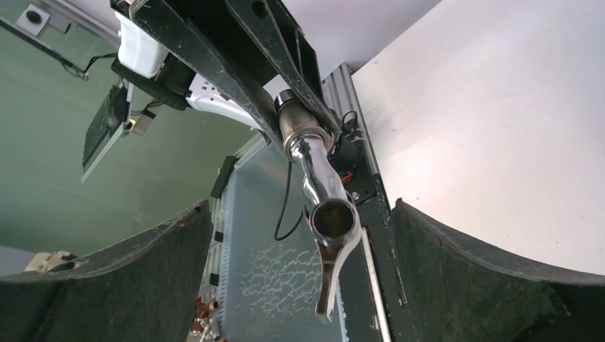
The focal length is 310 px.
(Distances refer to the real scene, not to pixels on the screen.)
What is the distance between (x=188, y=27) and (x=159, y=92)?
36.7 centimetres

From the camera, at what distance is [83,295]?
0.197 ft

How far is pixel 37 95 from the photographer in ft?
3.374

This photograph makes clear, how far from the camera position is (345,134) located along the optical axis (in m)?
0.636

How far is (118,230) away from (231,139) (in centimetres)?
95.9

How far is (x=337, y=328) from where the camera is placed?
1.555 ft

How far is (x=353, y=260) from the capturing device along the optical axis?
1.655ft

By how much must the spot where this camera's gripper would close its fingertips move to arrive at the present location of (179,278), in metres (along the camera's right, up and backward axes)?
(-0.042, -0.020, 0.044)

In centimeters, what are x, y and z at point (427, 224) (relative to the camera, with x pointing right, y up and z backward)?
(4.4, -1.9, -10.9)

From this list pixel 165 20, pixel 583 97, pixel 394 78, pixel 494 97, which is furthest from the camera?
pixel 394 78

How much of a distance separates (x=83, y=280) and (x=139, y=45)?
407mm

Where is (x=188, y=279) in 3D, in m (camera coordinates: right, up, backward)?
(-0.044, -0.041, -0.114)

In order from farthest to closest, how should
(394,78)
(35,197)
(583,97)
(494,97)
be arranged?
(35,197)
(394,78)
(494,97)
(583,97)

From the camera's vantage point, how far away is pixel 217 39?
195 millimetres

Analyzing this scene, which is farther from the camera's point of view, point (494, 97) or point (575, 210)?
point (494, 97)

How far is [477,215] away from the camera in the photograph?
39.7 centimetres

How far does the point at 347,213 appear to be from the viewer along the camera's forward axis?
0.118 metres

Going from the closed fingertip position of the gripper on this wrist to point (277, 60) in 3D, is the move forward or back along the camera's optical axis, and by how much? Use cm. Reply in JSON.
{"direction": "forward", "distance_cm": 2.4}

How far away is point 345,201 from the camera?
120 mm

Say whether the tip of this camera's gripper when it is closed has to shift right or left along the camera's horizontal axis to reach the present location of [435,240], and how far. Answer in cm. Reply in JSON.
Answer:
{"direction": "right", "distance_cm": 4.3}

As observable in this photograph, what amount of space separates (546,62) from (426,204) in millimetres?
251

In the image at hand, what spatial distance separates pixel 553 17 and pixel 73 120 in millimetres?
1386

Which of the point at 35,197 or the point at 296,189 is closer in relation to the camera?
the point at 296,189

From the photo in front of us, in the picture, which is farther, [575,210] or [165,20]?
[575,210]

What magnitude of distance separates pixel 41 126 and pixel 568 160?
4.922ft

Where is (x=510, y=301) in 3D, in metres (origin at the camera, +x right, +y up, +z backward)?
(0.042, -0.027, -0.063)

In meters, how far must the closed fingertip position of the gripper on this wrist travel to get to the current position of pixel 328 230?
0.034
